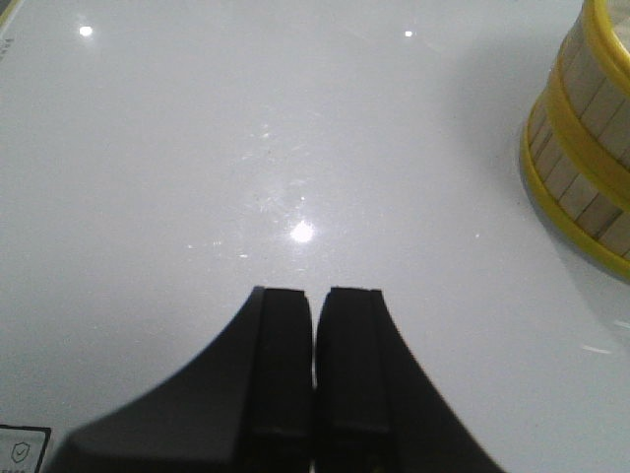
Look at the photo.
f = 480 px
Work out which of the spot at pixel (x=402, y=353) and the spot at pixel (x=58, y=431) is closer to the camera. the spot at pixel (x=402, y=353)
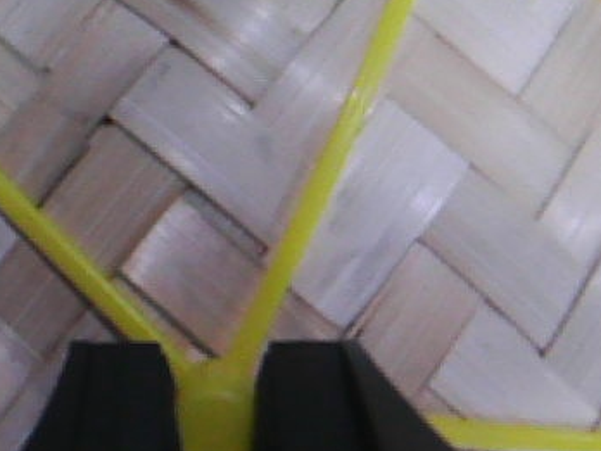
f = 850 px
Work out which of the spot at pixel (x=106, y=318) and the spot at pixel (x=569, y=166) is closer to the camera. the spot at pixel (x=106, y=318)
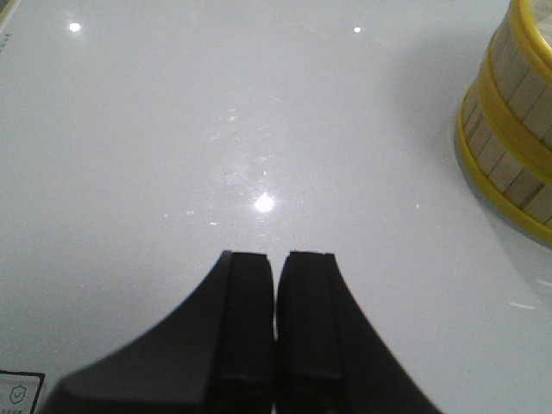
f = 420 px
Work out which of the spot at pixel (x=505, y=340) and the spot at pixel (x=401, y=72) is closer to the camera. the spot at pixel (x=505, y=340)
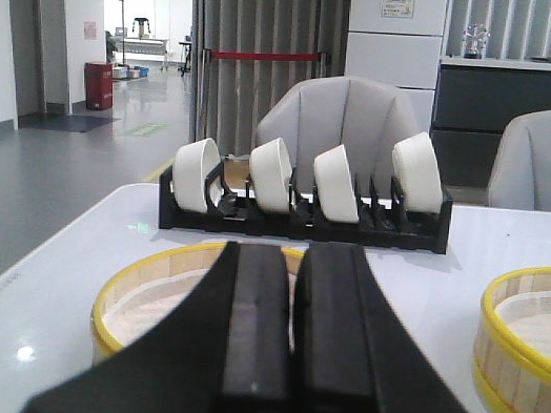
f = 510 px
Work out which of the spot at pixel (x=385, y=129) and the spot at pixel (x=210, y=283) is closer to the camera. the spot at pixel (x=210, y=283)
